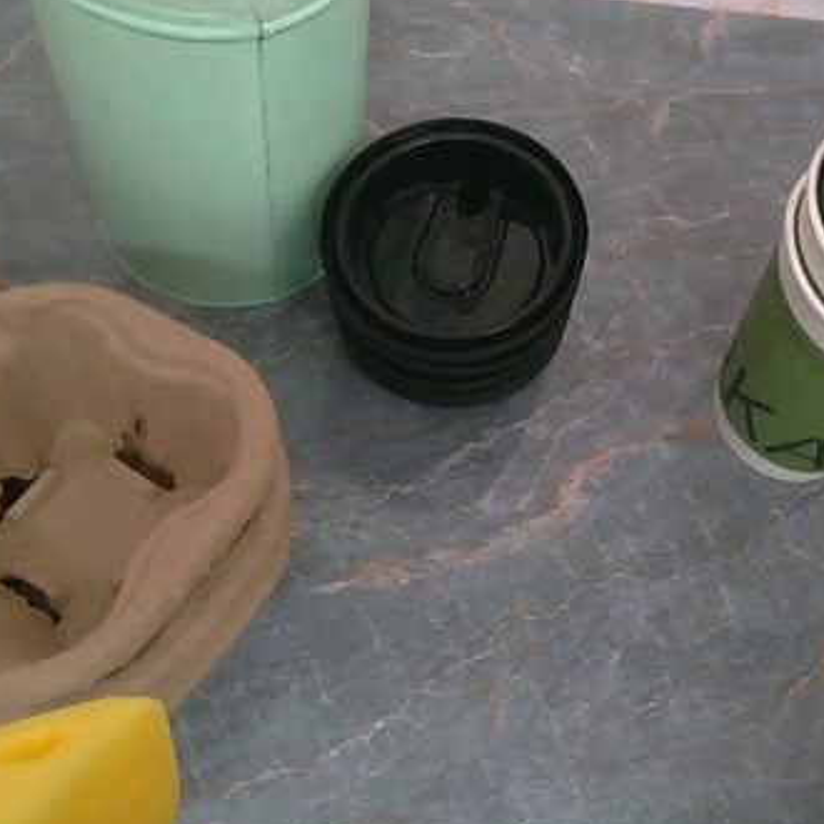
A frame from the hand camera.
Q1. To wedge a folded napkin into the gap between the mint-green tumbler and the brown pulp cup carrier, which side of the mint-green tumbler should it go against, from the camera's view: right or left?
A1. left

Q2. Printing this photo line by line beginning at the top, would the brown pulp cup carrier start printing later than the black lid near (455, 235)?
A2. yes

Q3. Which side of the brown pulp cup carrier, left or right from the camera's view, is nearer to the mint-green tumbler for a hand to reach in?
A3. right

